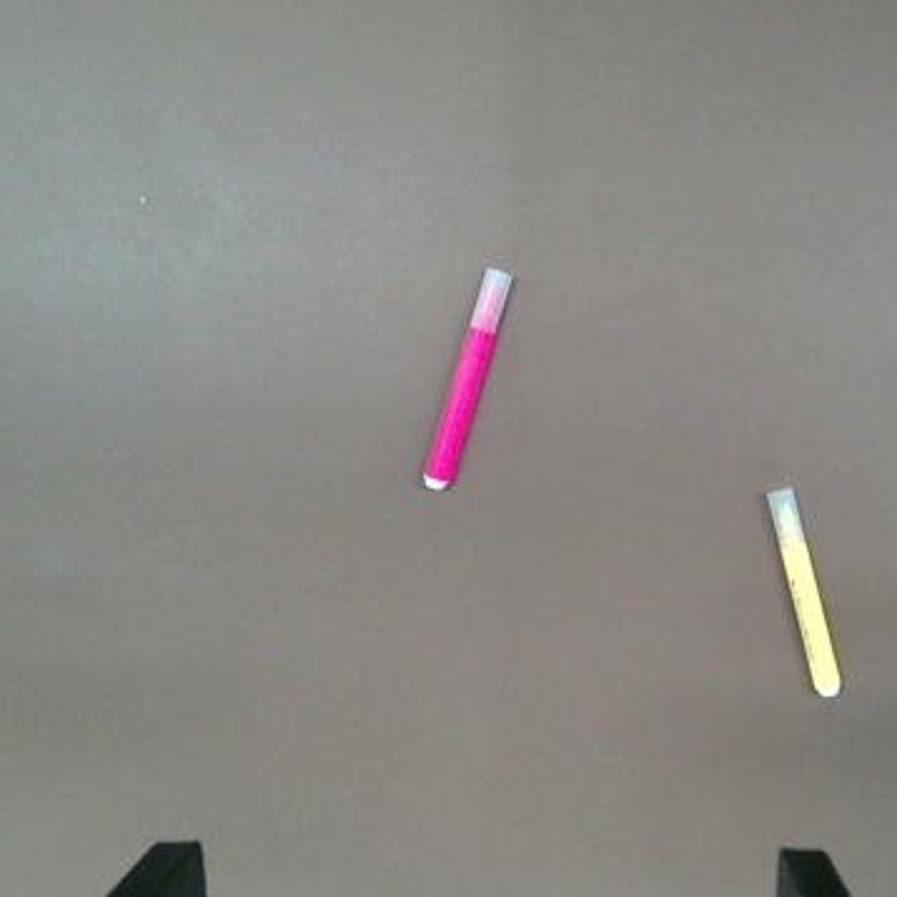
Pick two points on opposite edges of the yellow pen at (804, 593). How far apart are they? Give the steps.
True size ≈ 13.2 cm
Edge pixels: (779, 490), (830, 694)
Apparent size = sqrt((830 - 779)^2 + (694 - 490)^2) = 210 px
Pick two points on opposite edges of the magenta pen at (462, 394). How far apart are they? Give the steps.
True size ≈ 13.4 cm
Edge pixels: (434, 490), (499, 272)
Apparent size = sqrt((499 - 434)^2 + (490 - 272)^2) = 227 px
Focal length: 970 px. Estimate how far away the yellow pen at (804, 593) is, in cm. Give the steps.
Distance from the camera = focal length * true size / apparent size = 970 * 13.2 / 210 = 61.0 cm
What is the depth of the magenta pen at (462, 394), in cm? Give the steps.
Distance from the camera = focal length * true size / apparent size = 970 * 13.4 / 227 = 57.3 cm
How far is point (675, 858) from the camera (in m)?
0.63
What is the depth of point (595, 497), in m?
0.59
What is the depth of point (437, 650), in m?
0.61
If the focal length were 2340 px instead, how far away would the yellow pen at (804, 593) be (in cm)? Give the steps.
Distance from the camera = focal length * true size / apparent size = 2340 * 13.2 / 210 = 147.1 cm
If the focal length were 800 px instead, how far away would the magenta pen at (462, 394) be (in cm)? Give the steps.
Distance from the camera = focal length * true size / apparent size = 800 * 13.4 / 227 = 47.2 cm
